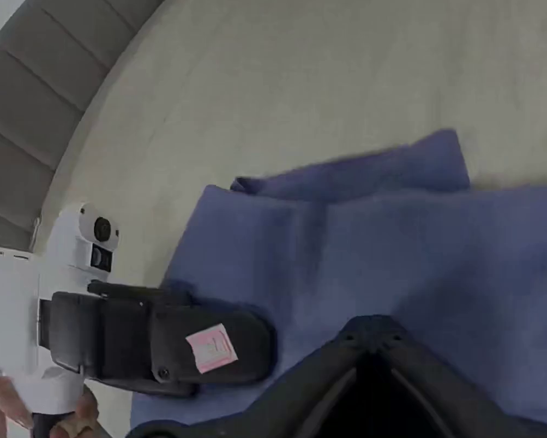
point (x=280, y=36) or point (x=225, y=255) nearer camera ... point (x=225, y=255)
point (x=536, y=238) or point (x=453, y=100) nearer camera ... point (x=536, y=238)
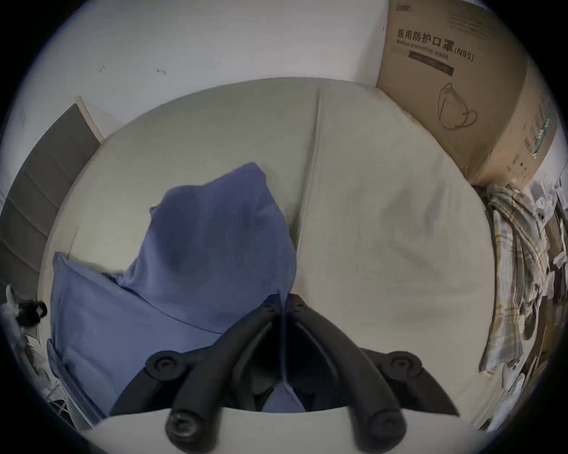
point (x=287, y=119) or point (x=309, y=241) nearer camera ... point (x=309, y=241)
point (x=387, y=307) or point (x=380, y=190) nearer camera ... point (x=387, y=307)
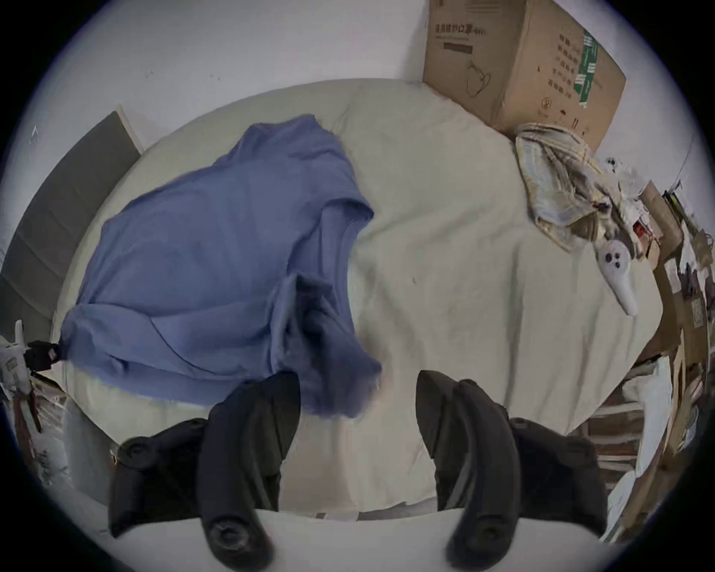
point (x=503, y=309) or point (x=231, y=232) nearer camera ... point (x=503, y=309)
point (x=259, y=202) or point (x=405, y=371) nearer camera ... point (x=405, y=371)
